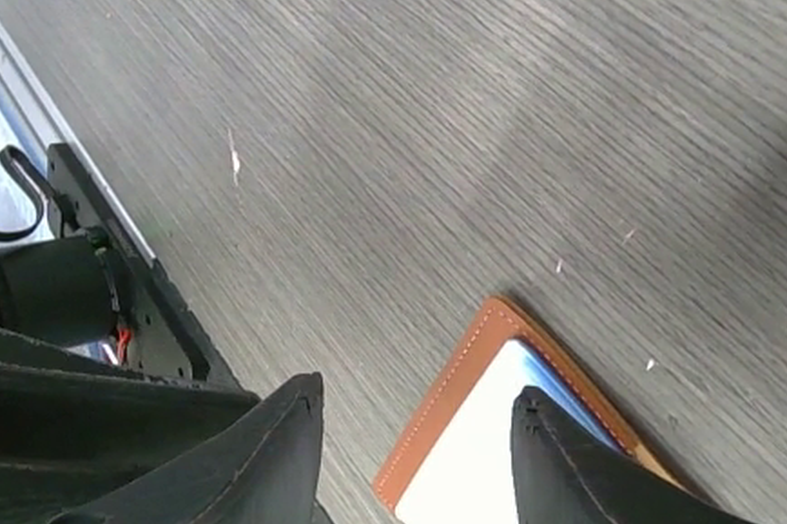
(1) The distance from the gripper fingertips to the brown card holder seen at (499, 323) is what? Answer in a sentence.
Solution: Measured at the fingertips, my distance to the brown card holder seen at (499, 323) is 58 mm.
